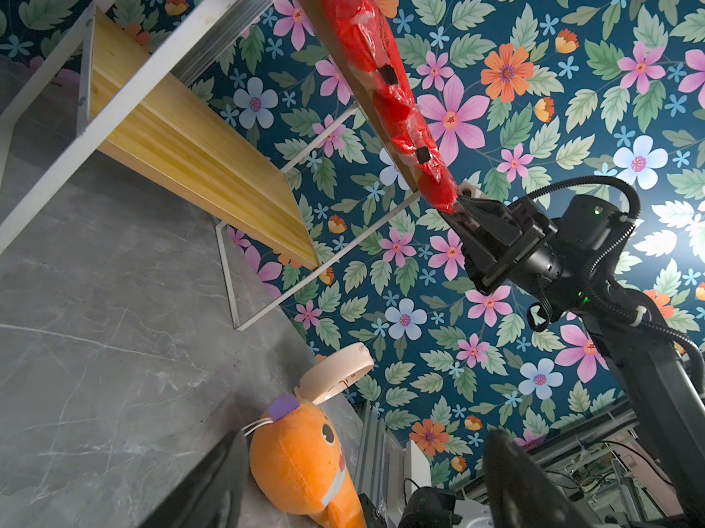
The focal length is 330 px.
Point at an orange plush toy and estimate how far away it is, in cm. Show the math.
Pixel: (298, 460)
Endpoints: (265, 494), (345, 467)
Span in pixels = √((345 − 265)² + (494 − 467)²) = 84 px
Physical span ≈ 8.8 cm
Depth = focal length × physical span ÷ span in pixels = 330 × 8.8 ÷ 84 = 34.6 cm
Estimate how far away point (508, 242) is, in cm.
34.7
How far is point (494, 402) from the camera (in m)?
0.713
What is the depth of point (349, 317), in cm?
71.5
